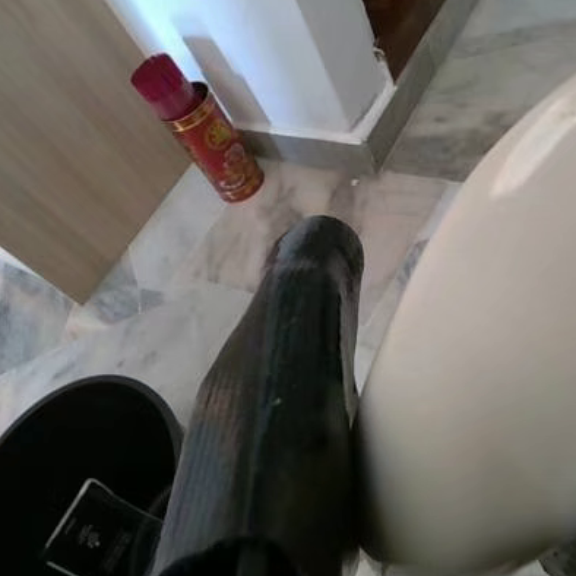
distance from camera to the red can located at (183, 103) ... 101.0 cm
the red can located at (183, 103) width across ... 9.5 cm
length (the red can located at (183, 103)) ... 31.6 cm
